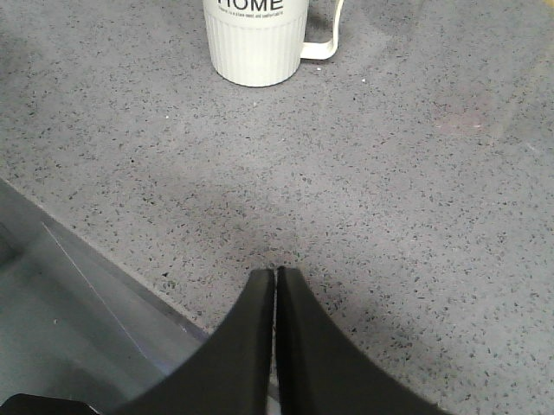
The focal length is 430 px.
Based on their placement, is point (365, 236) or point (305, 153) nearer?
point (365, 236)

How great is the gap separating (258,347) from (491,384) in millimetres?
197

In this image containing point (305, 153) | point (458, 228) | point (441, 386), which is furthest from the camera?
point (305, 153)

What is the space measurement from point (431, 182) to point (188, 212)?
166 millimetres

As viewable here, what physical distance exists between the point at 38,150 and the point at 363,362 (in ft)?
0.966

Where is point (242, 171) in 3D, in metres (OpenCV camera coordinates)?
(-0.022, -0.018, 0.293)

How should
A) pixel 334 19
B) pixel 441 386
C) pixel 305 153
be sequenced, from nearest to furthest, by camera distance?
pixel 441 386, pixel 305 153, pixel 334 19

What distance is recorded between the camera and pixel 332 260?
0.256 meters

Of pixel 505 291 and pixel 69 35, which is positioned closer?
pixel 505 291

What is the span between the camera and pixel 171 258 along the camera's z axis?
254 millimetres

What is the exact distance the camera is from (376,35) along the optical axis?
0.393m

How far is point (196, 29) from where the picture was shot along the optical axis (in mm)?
383

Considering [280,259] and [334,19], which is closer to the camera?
[280,259]

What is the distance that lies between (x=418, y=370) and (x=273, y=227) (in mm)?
113

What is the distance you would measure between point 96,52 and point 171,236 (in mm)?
195

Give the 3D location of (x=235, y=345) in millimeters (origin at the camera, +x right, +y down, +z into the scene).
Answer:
(-7, 26, 76)

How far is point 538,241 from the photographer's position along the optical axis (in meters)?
0.271

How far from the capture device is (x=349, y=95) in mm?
342

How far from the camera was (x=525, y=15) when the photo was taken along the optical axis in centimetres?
42.2

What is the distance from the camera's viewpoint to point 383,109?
33.5cm

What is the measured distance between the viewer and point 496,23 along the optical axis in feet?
1.349

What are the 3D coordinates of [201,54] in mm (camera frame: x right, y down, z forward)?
(-62, -122, 363)

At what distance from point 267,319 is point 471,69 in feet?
1.167
